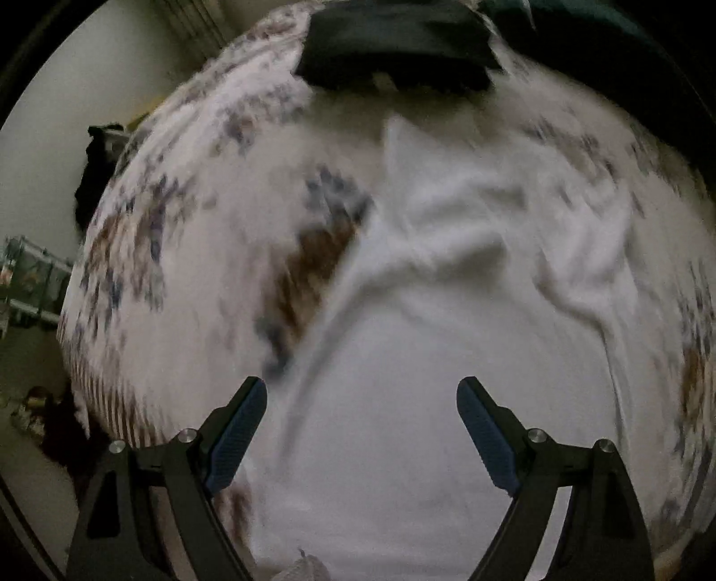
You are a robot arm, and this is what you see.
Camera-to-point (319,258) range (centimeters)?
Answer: ~30.3 centimetres
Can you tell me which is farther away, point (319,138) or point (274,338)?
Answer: point (319,138)
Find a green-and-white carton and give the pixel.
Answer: not in this picture
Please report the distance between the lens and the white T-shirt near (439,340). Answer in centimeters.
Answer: ~26.3 centimetres
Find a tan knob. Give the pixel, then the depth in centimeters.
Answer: not visible
